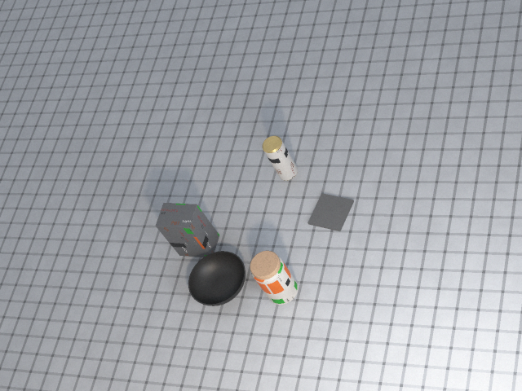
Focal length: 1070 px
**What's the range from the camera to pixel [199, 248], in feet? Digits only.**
8.8

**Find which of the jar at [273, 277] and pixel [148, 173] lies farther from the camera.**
pixel [148, 173]

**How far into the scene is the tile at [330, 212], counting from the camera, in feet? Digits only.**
8.7

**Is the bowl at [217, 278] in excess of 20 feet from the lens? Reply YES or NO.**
NO.

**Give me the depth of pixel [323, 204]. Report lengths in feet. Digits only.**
8.8

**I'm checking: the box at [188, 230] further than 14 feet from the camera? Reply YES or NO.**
NO.

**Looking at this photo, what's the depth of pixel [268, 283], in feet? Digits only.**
8.1

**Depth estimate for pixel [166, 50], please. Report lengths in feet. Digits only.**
10.5

